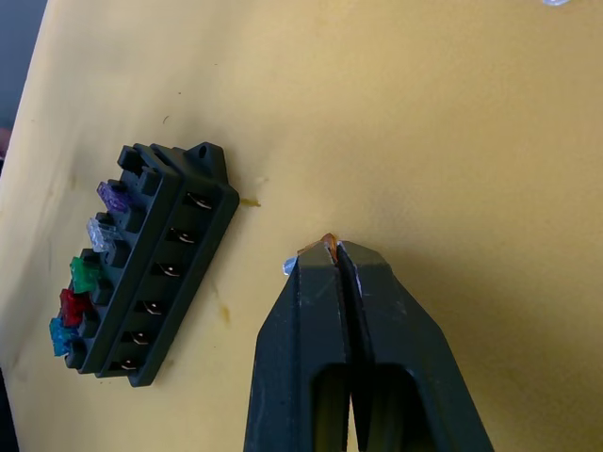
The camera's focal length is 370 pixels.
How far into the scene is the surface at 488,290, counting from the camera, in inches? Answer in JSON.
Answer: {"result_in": 3.1}
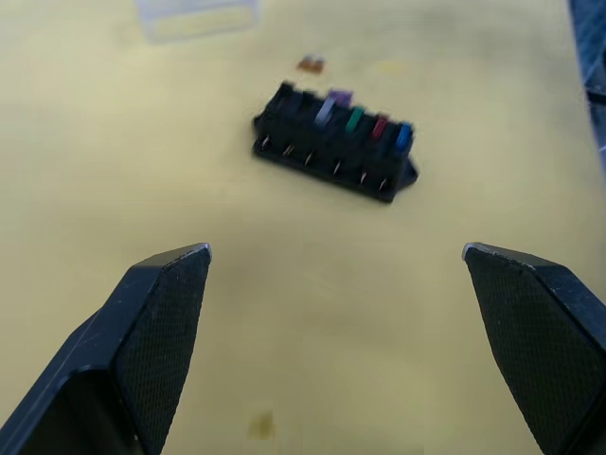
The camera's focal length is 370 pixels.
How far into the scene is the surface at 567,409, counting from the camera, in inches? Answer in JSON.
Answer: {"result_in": 2.5}
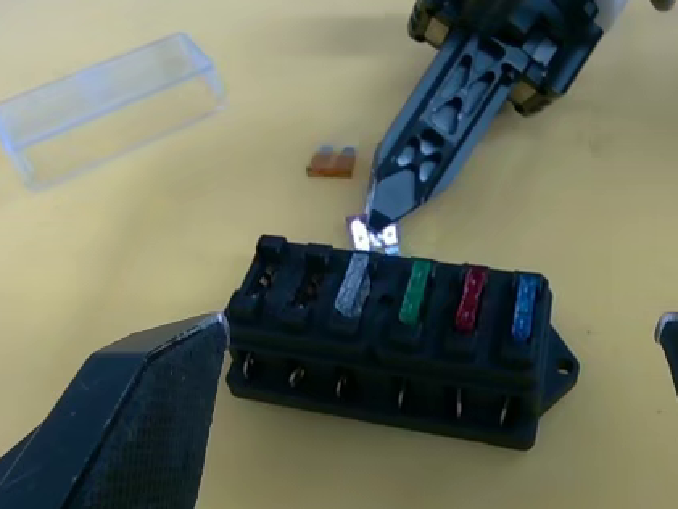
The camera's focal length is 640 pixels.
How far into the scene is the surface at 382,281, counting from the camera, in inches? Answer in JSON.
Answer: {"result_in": 7.3}
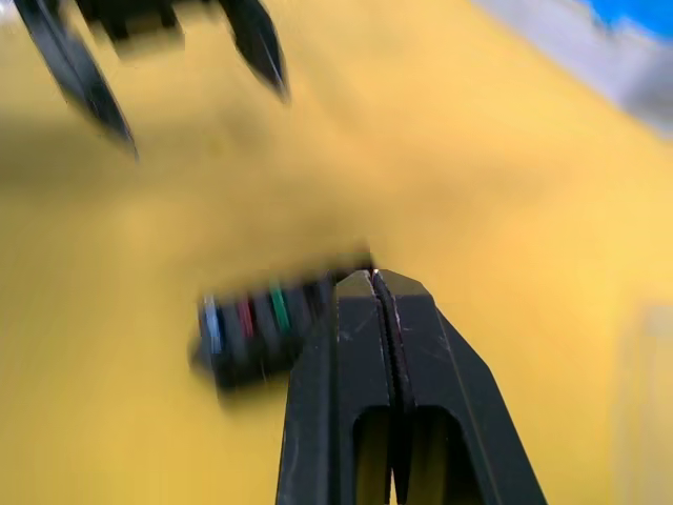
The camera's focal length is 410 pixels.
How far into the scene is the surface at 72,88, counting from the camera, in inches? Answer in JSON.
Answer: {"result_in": 6.6}
